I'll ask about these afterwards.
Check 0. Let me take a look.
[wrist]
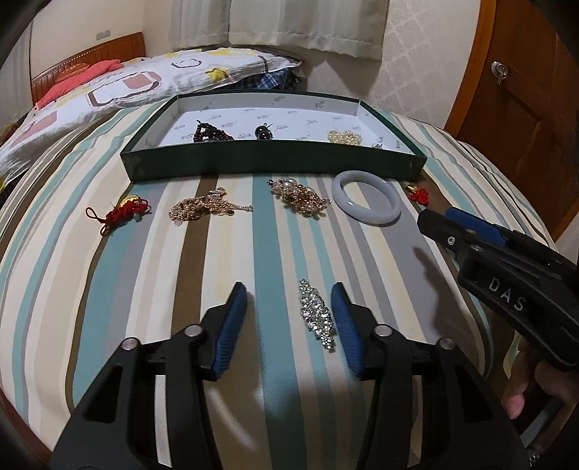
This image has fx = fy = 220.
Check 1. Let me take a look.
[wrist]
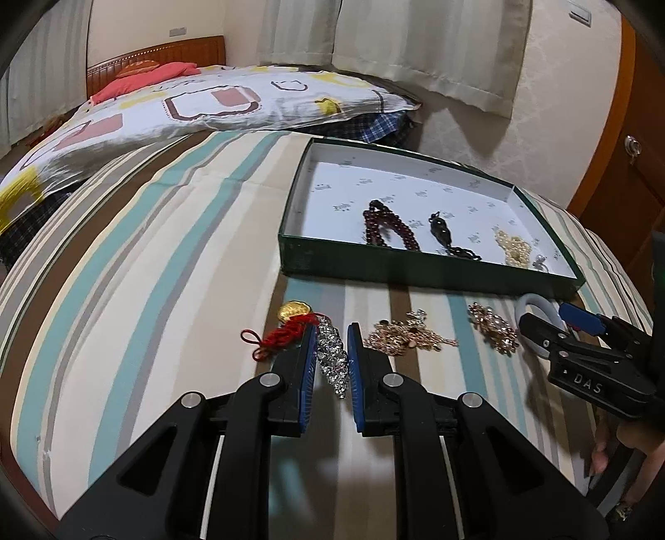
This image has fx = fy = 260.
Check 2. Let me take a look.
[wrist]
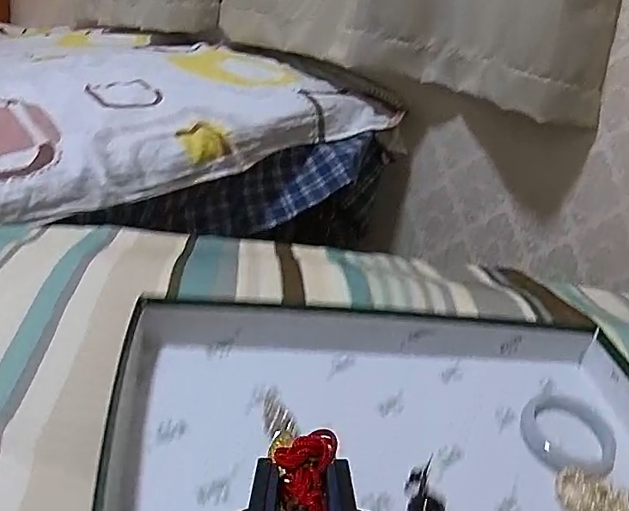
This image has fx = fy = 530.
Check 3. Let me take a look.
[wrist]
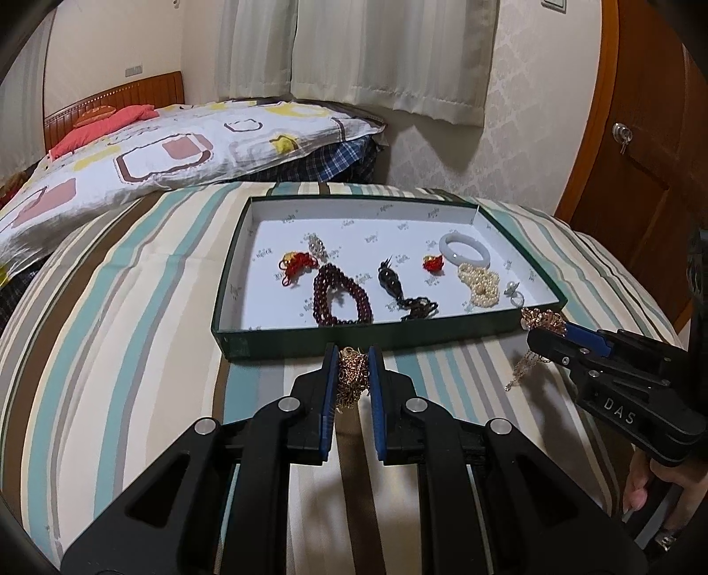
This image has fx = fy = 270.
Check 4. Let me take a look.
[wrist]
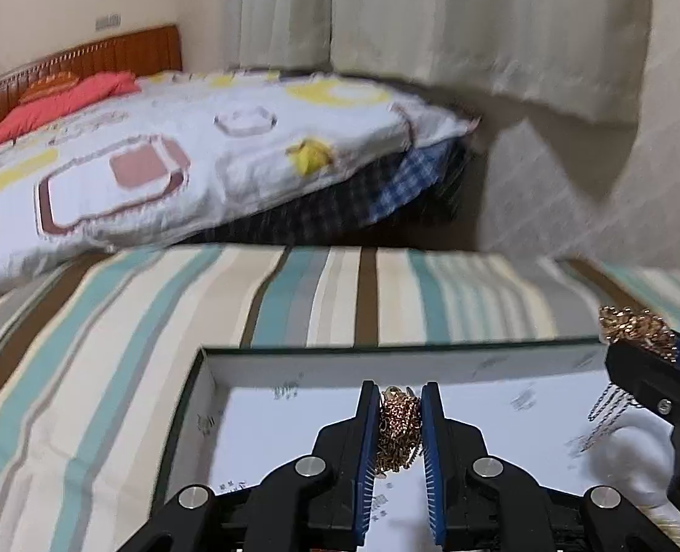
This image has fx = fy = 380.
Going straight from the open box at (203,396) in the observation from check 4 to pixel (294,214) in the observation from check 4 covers 493 mm.
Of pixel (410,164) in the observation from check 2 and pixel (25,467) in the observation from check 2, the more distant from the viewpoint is pixel (410,164) in the observation from check 2.
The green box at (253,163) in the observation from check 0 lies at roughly 199 mm from the camera.
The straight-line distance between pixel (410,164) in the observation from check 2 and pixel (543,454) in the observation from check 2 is 862 mm.
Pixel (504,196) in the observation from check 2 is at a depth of 969 mm.
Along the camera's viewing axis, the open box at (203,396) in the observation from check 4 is 206 mm out.
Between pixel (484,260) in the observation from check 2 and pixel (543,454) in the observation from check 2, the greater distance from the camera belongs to pixel (484,260) in the observation from check 2.
